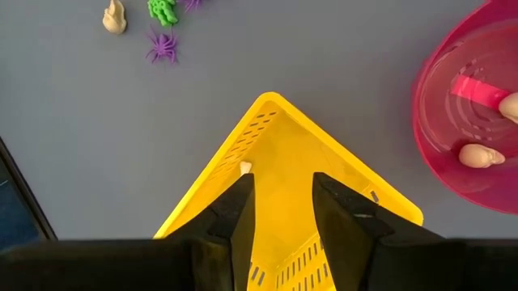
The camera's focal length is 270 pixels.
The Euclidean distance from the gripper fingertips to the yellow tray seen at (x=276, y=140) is 10 centimeters.
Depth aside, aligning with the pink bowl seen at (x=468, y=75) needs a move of 12 centimeters to the right and 4 centimeters up.
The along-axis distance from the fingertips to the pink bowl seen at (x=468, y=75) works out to 7 centimeters.
